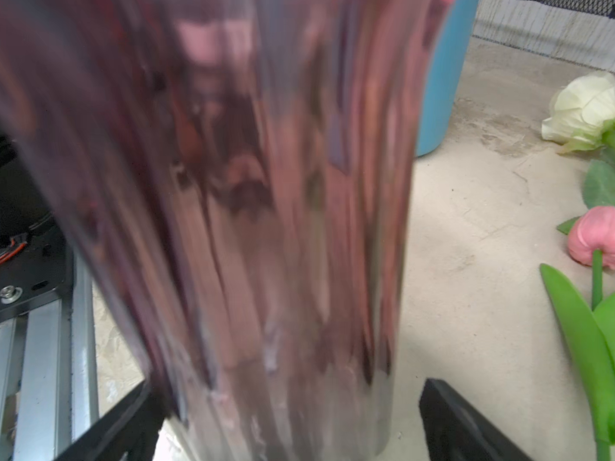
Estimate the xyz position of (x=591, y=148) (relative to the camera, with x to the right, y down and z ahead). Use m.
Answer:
(0.282, -0.075, 0.305)

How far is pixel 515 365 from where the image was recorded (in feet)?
0.597

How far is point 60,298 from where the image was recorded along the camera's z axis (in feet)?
0.696

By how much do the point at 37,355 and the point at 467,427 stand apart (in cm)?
24.9

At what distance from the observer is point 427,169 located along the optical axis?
1.027 feet

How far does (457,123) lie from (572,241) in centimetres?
20.0

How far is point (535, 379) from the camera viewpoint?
0.582 ft

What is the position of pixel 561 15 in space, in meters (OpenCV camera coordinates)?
(0.418, -0.331, 0.505)

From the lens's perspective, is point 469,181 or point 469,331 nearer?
point 469,331

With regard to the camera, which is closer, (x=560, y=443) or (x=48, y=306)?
(x=560, y=443)

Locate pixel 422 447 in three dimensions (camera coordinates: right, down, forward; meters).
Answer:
(0.060, 0.106, 0.155)

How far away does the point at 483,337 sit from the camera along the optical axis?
19.4 centimetres

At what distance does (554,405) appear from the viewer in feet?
0.552

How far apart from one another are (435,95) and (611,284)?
0.193m

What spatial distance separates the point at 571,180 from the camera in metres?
0.298

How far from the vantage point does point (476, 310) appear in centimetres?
20.6

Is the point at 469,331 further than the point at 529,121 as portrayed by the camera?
No

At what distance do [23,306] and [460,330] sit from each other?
1.014 ft

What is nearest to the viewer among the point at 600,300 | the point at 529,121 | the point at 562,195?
the point at 600,300

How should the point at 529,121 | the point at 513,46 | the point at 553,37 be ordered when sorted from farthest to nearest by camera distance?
the point at 513,46 > the point at 553,37 > the point at 529,121

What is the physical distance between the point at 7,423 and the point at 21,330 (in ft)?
0.198

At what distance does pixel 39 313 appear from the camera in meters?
0.205

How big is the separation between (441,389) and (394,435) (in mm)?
90
